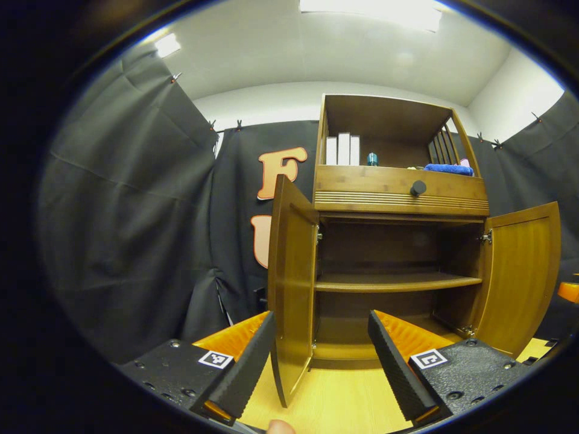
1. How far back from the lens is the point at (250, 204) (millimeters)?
1048
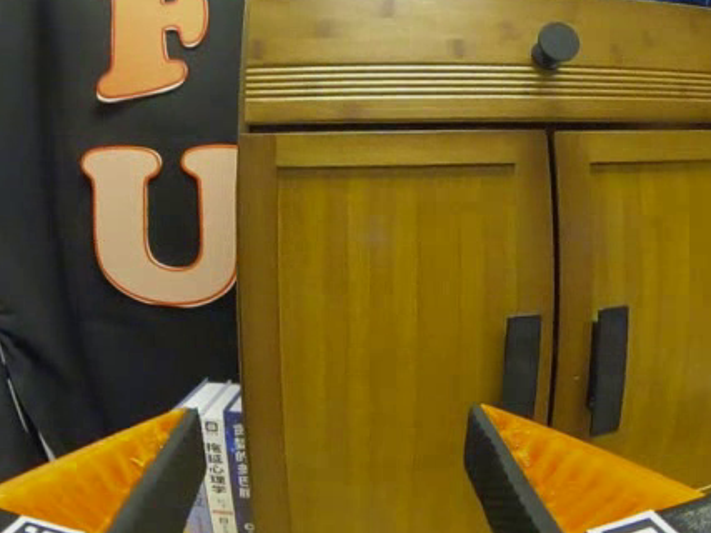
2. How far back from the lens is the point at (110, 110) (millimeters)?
859
